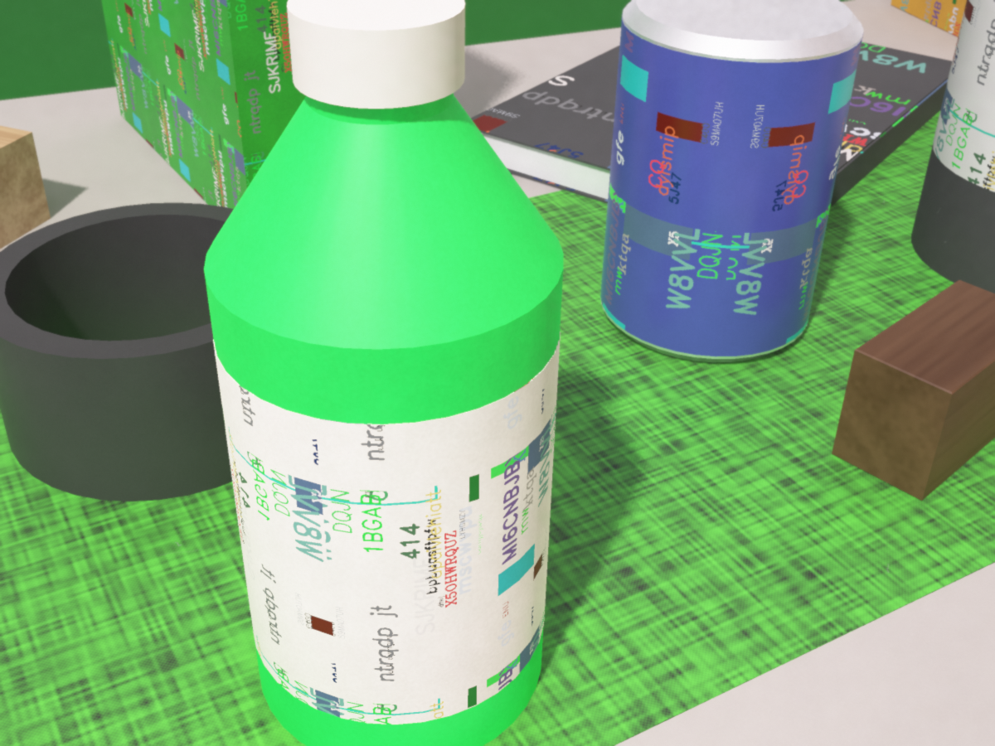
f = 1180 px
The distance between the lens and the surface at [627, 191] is 38.0 cm.
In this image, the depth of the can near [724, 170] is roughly 35.5 cm.
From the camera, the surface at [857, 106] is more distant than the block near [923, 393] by 23.1 cm.
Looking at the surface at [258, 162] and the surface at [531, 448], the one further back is the surface at [258, 162].
